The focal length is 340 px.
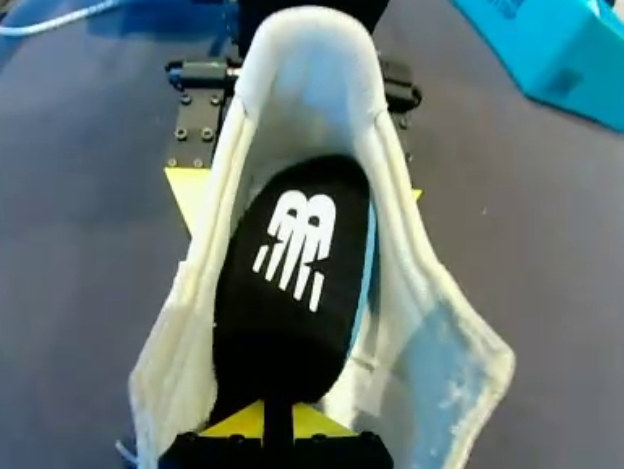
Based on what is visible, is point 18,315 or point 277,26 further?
point 18,315

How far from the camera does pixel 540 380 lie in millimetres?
184

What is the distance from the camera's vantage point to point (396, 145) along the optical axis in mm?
113

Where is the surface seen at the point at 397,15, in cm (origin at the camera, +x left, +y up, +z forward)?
(-10.1, 24.9, 32.0)

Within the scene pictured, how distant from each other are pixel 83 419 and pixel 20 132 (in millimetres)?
230

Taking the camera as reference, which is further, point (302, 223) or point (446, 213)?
point (446, 213)

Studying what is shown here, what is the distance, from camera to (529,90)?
29.7cm

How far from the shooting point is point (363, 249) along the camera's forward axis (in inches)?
4.48

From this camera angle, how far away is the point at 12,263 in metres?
0.156

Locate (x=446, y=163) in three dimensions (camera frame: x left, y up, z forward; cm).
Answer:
(-10.0, 5.5, 23.7)

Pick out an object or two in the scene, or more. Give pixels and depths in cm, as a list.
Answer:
- black insole (290, 268): 11.0 cm

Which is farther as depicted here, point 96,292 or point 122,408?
point 96,292

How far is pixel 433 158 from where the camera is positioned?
0.236 meters

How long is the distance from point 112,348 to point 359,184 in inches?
5.82

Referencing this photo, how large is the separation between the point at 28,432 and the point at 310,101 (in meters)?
0.225

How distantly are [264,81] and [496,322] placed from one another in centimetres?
19.4

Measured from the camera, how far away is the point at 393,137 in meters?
0.113

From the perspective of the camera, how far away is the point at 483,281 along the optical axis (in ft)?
0.668
